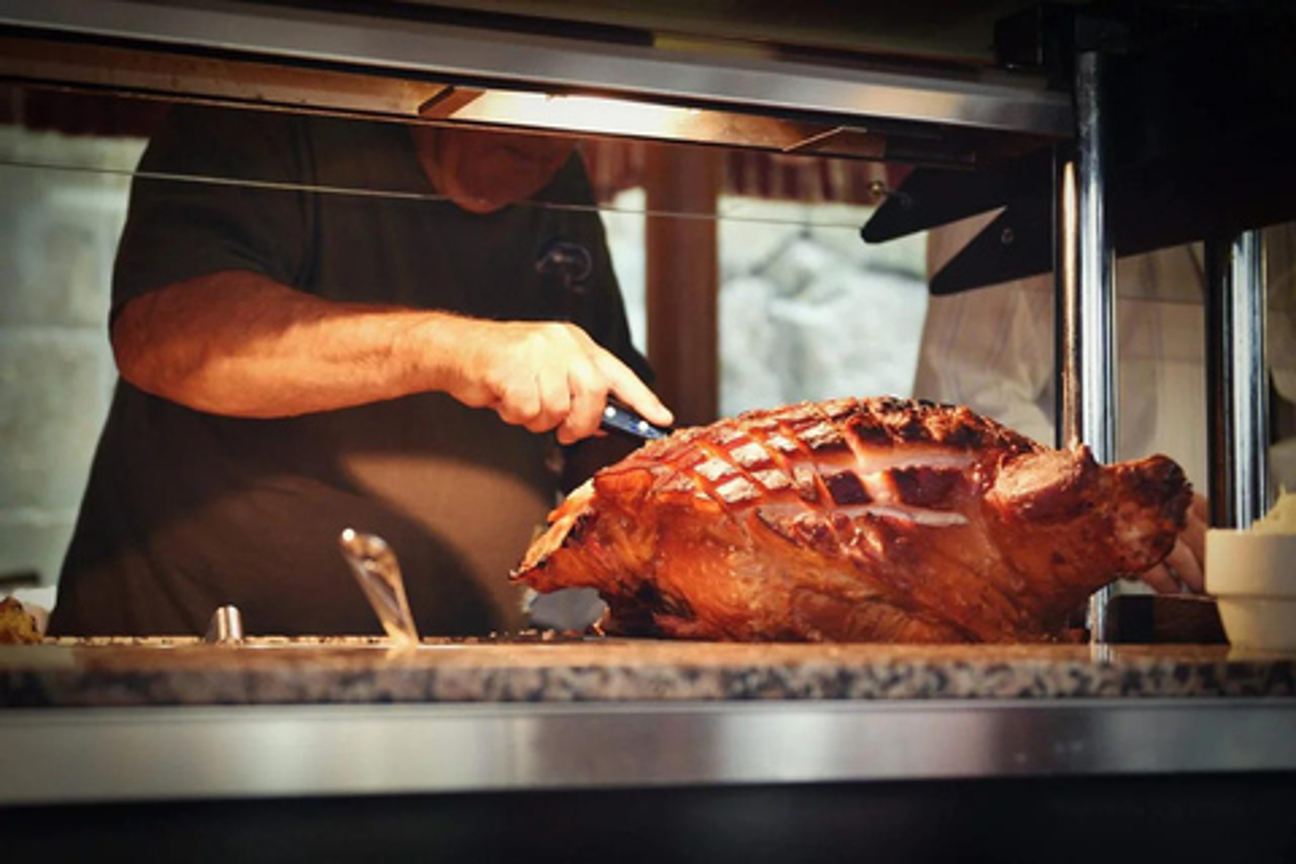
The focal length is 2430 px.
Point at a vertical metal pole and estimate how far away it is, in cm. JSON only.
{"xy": [1089, 290], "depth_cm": 201.0}
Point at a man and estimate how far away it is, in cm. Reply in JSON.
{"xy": [341, 373], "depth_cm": 245.4}
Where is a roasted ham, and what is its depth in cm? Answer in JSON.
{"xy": [859, 527], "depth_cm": 179.6}
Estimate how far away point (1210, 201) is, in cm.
213.0
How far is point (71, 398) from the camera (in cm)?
260.3
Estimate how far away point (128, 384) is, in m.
2.60
